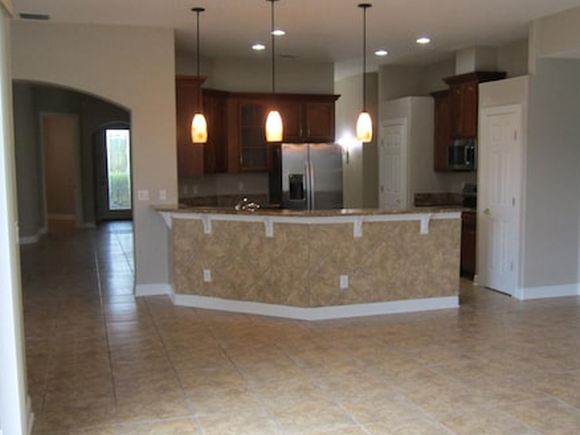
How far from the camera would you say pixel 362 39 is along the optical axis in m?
7.71

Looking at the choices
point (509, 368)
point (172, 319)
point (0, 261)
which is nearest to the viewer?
point (0, 261)

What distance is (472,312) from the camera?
6289 millimetres

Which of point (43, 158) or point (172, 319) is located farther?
point (43, 158)

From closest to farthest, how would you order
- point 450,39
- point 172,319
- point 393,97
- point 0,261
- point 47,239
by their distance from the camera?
1. point 0,261
2. point 172,319
3. point 450,39
4. point 393,97
5. point 47,239

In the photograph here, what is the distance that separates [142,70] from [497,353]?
14.6 ft

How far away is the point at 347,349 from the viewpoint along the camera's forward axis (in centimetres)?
507

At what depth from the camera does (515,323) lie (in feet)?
19.3

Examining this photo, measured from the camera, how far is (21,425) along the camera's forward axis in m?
3.08

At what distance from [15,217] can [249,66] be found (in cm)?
624

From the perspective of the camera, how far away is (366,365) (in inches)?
184

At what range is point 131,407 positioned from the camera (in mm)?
3927

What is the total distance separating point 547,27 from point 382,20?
1.62m

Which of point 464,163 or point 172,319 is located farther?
point 464,163

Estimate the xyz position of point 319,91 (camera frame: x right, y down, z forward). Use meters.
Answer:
(0.42, -1.77, 9.46)

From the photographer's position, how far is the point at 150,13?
6307 millimetres

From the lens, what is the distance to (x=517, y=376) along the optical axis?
4.40 meters

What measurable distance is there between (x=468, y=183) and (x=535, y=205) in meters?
1.96

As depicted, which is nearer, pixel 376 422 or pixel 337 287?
pixel 376 422

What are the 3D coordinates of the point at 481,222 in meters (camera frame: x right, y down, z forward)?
(2.21, 0.06, 7.60)

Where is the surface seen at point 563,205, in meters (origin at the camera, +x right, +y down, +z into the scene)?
(2.89, -0.13, 6.94)

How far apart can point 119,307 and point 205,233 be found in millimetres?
1173

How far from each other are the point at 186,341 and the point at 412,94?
6034 mm
